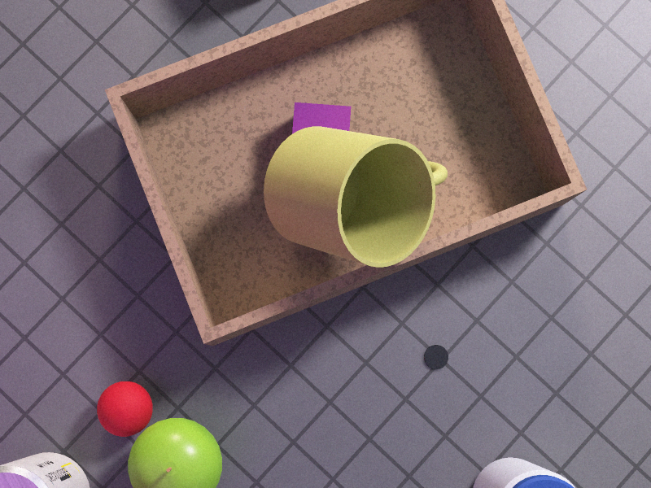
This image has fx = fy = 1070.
What's the depth to the coin located at (x=436, y=357), in mm? Number only. Answer: 840
How far back from the lens is the mug located at (x=370, y=198), in mm? Number only. Answer: 807
Does the ball located at (x=124, y=408) lie beyond 2000 millimetres of the camera? (Y/N) Answer: N
How far is it from the mug located at (x=370, y=198) over to the ball located at (x=124, y=408), in mm? Number only. Answer: 240
